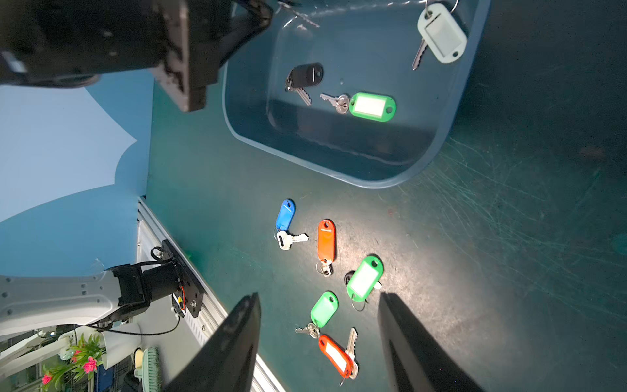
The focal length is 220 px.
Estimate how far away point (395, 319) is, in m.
0.08
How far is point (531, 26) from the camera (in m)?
0.15
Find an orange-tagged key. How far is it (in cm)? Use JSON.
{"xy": [327, 241], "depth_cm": 25.8}
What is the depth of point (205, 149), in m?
0.42
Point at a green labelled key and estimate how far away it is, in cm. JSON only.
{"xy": [364, 278], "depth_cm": 22.7}
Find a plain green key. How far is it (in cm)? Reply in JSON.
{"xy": [324, 309], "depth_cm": 26.6}
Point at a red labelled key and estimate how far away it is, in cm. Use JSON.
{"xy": [334, 354], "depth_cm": 26.0}
